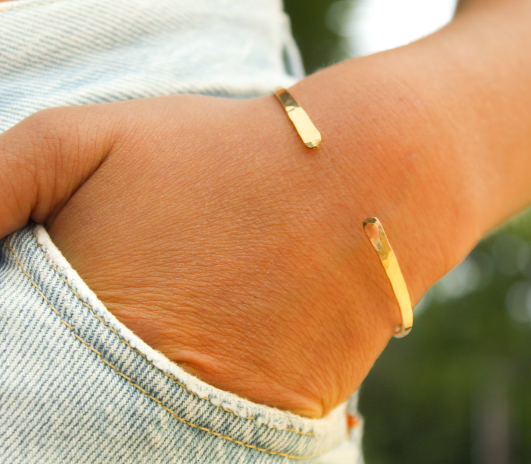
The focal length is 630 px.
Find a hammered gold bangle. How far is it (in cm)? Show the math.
Location: (391, 272)
Edges: (372, 217), (410, 331)
Size in the image = sqrt((410 - 372)**2 + (331 - 217)**2) = 120 px
True size ~ 2.8 cm
Distance = focal length * true size / size in the image = 630 * 2.8 / 120 = 14.7 cm
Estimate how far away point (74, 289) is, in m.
0.140
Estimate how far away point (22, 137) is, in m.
0.142
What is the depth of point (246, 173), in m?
0.148
